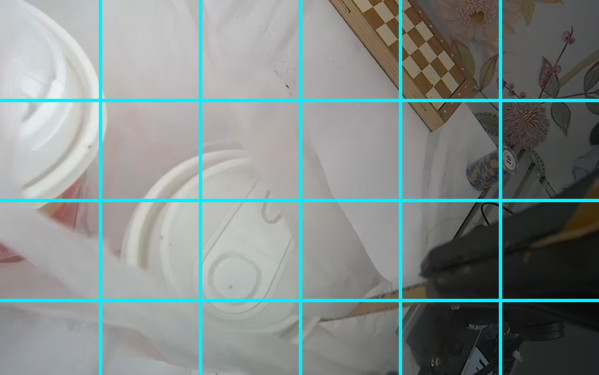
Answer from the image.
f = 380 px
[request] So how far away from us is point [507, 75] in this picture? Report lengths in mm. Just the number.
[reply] 556
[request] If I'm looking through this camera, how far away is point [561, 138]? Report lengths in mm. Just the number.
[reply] 540
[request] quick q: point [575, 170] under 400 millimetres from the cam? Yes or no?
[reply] no
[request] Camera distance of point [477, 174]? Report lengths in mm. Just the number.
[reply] 488
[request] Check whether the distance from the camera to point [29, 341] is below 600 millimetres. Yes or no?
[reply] yes
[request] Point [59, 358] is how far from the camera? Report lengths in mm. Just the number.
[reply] 283
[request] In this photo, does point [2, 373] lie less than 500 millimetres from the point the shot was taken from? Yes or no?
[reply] yes
